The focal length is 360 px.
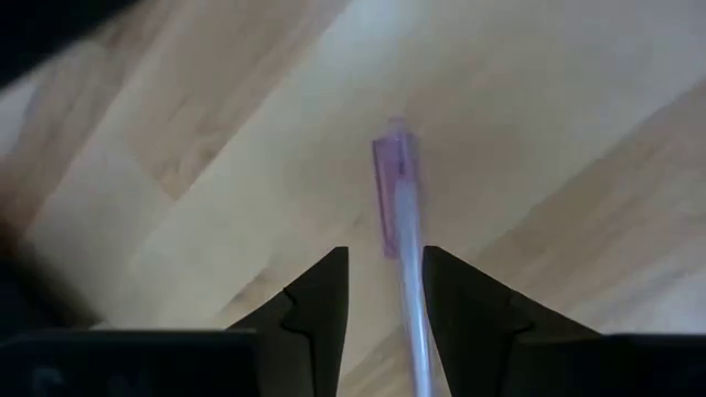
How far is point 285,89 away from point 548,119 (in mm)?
87

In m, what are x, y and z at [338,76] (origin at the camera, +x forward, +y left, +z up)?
(0.119, 0.006, 0.042)

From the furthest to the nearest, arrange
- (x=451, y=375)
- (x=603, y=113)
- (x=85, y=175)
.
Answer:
(x=85, y=175), (x=603, y=113), (x=451, y=375)

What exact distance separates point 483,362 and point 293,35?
11.0 cm

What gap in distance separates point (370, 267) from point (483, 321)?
0.232 feet

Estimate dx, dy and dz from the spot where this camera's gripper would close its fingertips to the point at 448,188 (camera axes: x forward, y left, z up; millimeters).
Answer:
(12, -21, 24)

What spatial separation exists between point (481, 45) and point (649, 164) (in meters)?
0.06

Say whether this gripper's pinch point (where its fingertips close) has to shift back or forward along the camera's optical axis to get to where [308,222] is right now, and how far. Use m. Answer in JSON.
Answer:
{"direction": "forward", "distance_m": 0.026}

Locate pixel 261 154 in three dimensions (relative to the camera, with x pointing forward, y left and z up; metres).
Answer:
(0.132, 0.035, 0.018)

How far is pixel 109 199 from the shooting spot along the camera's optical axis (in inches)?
5.94

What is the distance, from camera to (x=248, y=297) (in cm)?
15.0

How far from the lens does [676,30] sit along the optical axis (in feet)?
0.32

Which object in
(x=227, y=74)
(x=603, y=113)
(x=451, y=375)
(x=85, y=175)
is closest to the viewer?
(x=451, y=375)

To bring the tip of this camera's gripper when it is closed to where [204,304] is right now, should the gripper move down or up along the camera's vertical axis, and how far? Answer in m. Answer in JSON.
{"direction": "down", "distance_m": 0.026}

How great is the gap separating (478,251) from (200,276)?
0.372 ft

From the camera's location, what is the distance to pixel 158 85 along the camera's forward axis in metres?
0.13

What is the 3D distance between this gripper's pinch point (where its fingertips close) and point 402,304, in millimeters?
35

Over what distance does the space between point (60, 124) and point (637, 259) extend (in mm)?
222

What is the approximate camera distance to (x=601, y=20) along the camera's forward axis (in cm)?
10.1

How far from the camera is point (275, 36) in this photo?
12.0cm

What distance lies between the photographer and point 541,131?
4.38 inches

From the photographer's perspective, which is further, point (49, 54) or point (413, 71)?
point (49, 54)

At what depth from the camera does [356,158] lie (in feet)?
0.41

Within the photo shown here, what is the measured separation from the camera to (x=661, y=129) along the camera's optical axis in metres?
0.10

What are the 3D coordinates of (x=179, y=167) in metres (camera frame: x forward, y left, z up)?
(0.140, 0.070, 0.014)

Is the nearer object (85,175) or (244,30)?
(244,30)

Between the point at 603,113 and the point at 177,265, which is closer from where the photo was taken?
the point at 603,113
